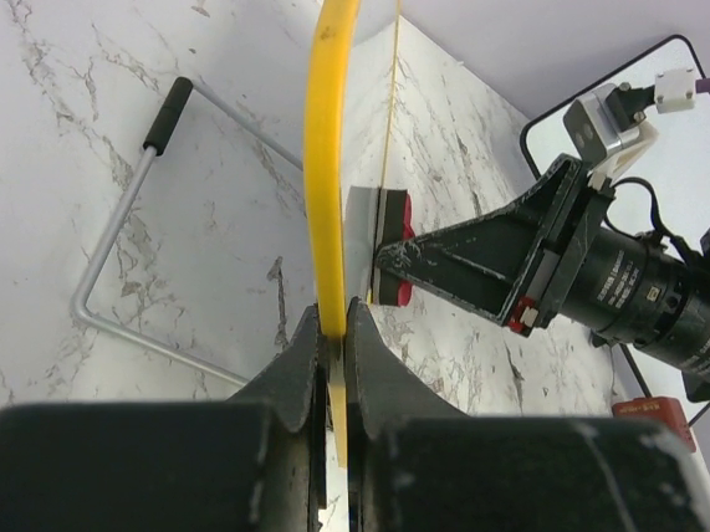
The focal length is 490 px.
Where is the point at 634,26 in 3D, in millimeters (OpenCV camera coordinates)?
(338, -289, 583)

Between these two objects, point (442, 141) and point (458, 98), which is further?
point (458, 98)

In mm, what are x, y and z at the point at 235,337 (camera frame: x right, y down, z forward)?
(-60, 36, 244)

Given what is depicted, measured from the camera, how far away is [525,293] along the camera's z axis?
10.66 inches

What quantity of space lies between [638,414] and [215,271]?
49.1cm

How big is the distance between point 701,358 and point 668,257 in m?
0.06

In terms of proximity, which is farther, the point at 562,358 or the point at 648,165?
the point at 648,165

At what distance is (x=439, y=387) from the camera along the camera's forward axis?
1.134 ft

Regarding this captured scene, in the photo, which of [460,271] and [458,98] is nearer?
[460,271]

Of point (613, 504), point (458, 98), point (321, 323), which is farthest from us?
point (458, 98)

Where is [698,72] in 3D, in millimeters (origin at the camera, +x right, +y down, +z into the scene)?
(434, -245, 613)

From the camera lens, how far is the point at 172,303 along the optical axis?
0.23m

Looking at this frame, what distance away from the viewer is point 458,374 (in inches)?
14.45

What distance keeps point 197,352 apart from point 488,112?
51.1 centimetres

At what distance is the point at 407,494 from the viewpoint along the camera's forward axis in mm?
32

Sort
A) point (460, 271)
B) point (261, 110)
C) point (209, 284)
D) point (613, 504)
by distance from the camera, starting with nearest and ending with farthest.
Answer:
1. point (613, 504)
2. point (209, 284)
3. point (460, 271)
4. point (261, 110)

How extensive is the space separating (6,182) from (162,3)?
15.9 centimetres

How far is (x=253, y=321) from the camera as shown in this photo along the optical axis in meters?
0.26

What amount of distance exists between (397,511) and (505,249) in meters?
0.26

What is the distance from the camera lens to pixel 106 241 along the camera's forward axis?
0.701 ft

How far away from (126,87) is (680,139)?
0.64 meters

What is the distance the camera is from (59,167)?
0.21m

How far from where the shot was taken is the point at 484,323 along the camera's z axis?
16.55 inches
